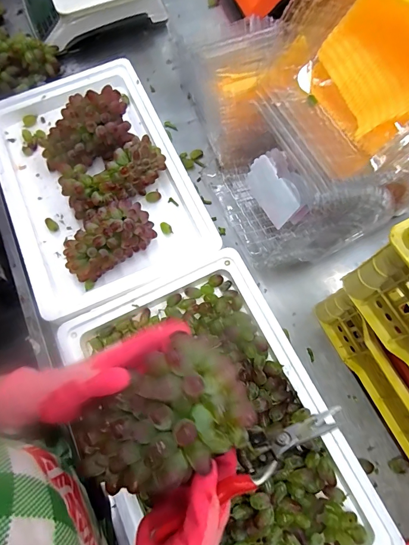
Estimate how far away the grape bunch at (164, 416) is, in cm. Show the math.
Edges: (89, 477), (232, 361)
Physical size ≈ 13.9 cm
Size in pixels = √((232 - 89)² + (477 - 361)²) = 184 px
Focal length ≈ 340 px
Distance = focal length × physical size / size in pixels = 340 × 13.9 / 184 = 25.7 cm
